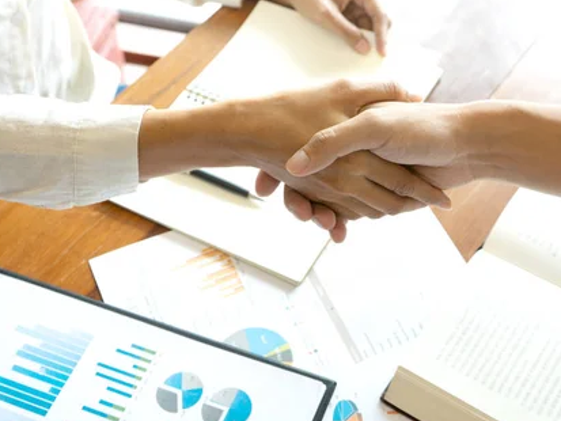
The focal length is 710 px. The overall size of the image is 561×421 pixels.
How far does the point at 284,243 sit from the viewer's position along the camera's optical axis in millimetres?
898

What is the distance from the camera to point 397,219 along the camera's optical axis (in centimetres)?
94

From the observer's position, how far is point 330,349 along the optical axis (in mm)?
813

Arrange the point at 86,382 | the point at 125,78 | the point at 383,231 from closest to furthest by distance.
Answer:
1. the point at 86,382
2. the point at 383,231
3. the point at 125,78

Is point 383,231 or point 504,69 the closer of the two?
point 383,231

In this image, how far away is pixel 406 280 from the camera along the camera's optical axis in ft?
2.86

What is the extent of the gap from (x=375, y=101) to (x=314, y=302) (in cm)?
29

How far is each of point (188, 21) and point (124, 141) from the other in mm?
1001

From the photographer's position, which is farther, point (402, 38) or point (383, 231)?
point (402, 38)

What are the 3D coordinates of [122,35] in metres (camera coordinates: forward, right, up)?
(2.06, -0.45, 0.49)

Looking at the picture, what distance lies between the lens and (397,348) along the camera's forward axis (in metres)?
0.81

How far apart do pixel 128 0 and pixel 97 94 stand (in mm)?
907

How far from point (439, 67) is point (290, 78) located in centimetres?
24

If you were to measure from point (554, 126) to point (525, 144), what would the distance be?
0.04 meters

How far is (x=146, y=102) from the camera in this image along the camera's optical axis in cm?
104

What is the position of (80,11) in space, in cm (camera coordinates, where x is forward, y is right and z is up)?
(164, -45, 45)

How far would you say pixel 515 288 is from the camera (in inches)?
31.8

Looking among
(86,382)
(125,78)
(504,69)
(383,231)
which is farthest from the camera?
(125,78)

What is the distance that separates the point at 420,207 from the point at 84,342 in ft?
1.46

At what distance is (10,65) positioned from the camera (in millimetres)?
1050

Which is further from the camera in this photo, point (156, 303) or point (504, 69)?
point (504, 69)

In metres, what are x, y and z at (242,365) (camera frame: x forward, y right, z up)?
(0.79, -0.04, -0.17)

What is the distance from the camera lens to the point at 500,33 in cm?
115
